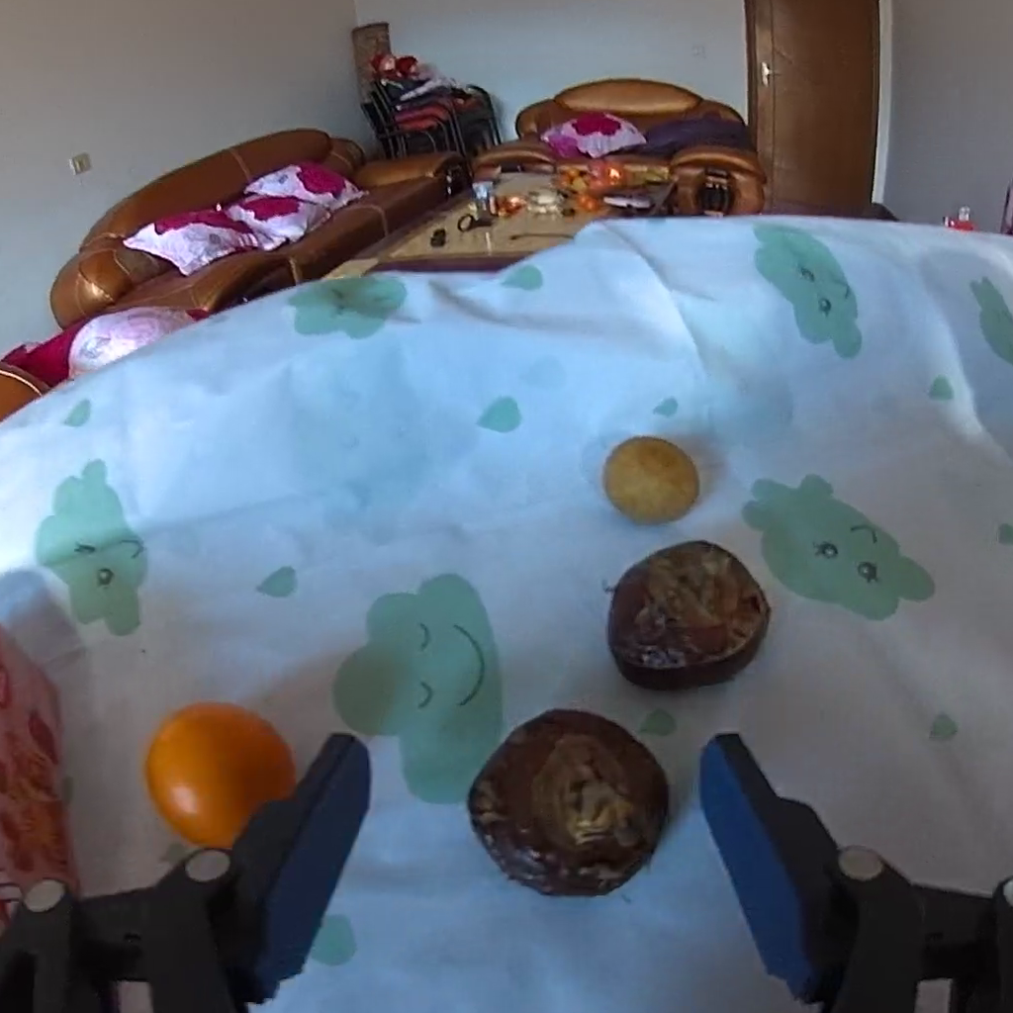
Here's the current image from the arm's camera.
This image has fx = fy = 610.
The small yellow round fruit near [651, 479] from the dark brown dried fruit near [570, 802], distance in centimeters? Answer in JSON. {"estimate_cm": 10.1}
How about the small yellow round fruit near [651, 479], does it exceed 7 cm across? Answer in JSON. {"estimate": false}
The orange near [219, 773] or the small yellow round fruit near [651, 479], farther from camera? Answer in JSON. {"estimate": "small yellow round fruit"}
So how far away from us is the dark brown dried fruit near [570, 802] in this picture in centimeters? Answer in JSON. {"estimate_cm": 10.6}
